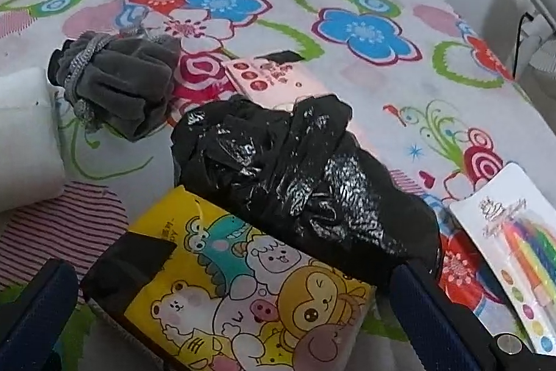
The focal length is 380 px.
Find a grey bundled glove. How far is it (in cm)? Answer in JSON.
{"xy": [113, 85], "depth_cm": 15.4}
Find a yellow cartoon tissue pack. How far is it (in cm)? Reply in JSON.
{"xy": [236, 298], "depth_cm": 9.5}
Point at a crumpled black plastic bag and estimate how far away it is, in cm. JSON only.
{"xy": [297, 177], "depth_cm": 11.7}
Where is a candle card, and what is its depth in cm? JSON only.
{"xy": [541, 262], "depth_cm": 11.5}
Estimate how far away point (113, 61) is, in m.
0.157
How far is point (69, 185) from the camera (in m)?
0.150
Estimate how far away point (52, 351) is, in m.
0.096
